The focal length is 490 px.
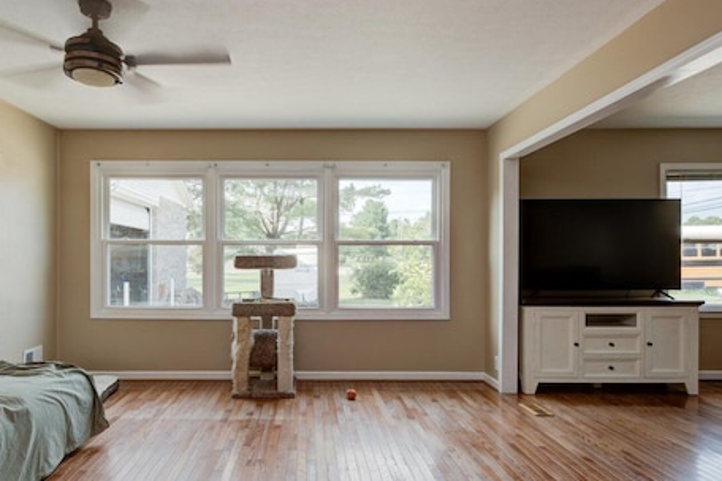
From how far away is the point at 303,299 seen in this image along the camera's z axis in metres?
5.05

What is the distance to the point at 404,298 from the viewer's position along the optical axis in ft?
16.9

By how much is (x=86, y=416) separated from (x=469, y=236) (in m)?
3.83

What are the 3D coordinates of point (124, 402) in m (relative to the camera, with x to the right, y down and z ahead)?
(-2.03, 1.39, 3.97)

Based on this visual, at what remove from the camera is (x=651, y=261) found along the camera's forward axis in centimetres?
510

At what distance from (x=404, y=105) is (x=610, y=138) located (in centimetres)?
241

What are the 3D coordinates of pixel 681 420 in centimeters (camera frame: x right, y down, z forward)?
(245, 140, 405)

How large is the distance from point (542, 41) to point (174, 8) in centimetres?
216

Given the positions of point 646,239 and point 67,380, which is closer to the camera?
point 67,380

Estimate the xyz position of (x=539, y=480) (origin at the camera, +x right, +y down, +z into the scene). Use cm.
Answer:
(98, 134, 282)

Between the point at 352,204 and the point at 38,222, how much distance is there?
3073 millimetres

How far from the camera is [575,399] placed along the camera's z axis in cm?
456

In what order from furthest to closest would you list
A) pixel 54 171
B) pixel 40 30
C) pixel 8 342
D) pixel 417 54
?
1. pixel 54 171
2. pixel 8 342
3. pixel 417 54
4. pixel 40 30

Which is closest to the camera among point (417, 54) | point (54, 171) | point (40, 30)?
point (40, 30)

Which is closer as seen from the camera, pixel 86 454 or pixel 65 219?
pixel 86 454

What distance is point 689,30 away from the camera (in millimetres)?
2567

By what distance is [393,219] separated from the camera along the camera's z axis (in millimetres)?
5197

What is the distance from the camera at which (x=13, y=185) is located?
4062mm

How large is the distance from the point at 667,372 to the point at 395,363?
2470 mm

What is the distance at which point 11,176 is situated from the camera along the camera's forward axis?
405 cm

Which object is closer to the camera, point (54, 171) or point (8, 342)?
point (8, 342)

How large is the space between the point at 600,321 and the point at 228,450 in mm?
3670

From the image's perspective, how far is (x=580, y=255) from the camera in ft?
16.5
